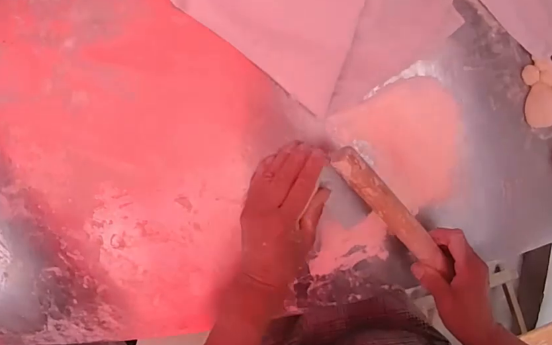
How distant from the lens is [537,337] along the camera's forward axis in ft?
2.739

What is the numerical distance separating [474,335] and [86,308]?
1.528ft

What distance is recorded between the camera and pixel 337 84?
1.343 feet

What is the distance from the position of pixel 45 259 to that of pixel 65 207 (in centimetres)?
8.4

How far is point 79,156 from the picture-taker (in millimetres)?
429

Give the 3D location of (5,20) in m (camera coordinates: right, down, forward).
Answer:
(-0.321, -0.188, 0.386)

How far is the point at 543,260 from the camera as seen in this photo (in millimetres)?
1182

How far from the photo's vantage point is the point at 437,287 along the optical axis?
39.0cm

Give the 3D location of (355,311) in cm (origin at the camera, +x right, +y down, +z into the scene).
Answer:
(13.0, 21.7, 60.9)

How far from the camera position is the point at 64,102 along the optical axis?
1.359 ft

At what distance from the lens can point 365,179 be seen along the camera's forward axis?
36.5cm

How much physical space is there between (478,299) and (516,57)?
288mm

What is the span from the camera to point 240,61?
16.38 inches

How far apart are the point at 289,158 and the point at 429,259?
0.182 m

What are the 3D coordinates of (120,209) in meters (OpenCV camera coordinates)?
(-0.179, 0.042, 0.444)

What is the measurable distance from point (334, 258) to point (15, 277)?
426mm

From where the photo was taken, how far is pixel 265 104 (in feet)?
1.396
